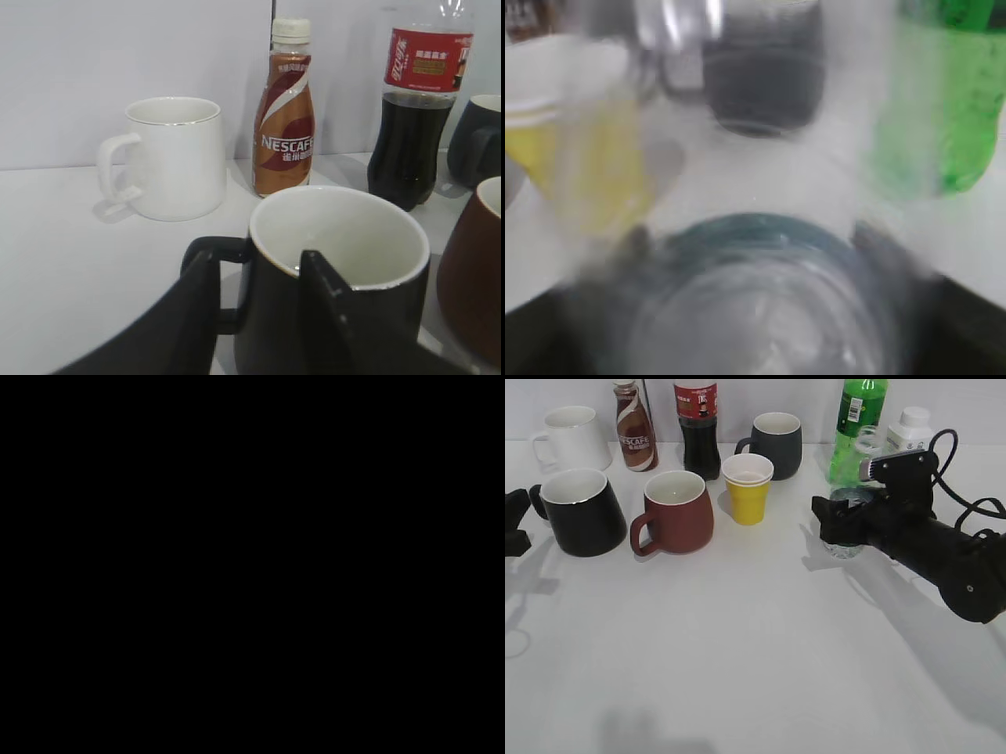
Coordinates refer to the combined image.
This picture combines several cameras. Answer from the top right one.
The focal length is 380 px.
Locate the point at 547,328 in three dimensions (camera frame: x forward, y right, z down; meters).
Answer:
(0.068, -0.037, 0.027)

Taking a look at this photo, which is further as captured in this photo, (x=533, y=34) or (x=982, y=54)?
(x=533, y=34)

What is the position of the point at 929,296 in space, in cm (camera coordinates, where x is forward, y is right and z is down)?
(8.1, 3.6, 2.6)

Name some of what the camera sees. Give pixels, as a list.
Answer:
- bottle (755, 312)

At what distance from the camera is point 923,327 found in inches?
2.74

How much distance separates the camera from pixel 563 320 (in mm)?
72

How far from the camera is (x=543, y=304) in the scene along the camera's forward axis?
76mm

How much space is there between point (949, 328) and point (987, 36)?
0.437 feet

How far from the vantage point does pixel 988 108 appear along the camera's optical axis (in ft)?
0.57

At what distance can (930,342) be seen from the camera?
6.6cm

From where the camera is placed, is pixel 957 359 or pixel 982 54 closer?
pixel 957 359

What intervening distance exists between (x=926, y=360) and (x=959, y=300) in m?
0.02

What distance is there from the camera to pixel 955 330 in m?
0.07

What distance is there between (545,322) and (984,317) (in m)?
0.08

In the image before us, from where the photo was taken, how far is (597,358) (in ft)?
0.25

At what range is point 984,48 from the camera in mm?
158
